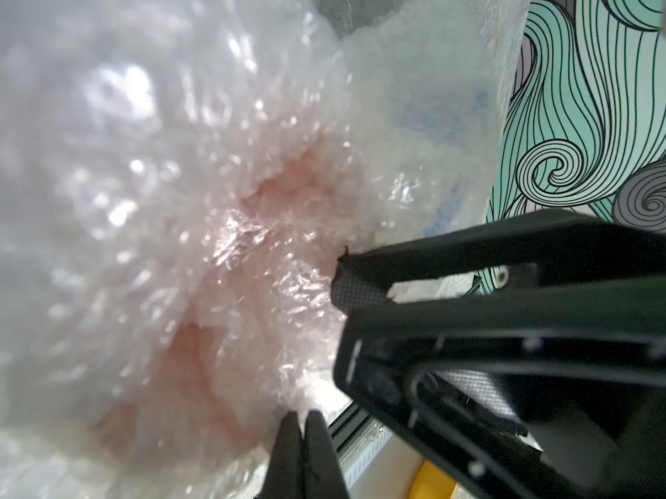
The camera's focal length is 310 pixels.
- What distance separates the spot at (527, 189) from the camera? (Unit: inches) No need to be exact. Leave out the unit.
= 28
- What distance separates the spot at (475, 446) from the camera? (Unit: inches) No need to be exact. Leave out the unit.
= 3
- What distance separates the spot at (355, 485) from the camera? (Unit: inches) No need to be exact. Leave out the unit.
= 17
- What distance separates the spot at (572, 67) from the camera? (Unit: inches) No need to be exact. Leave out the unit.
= 23
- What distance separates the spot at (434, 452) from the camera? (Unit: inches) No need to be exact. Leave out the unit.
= 3
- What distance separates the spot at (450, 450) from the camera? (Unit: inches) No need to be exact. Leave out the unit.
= 3
